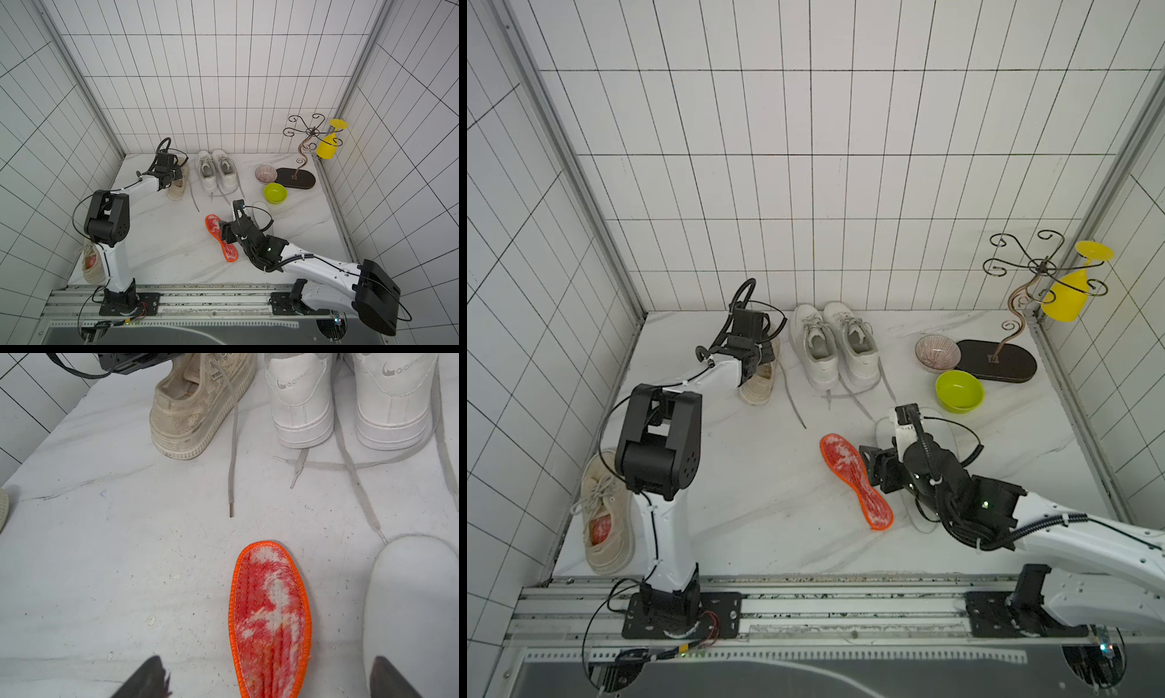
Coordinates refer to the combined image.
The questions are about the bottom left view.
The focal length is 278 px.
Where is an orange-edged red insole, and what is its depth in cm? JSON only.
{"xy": [269, 644], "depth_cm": 23.4}
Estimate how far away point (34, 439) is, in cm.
56.9
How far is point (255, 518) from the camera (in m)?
0.33
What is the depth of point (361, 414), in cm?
30.8
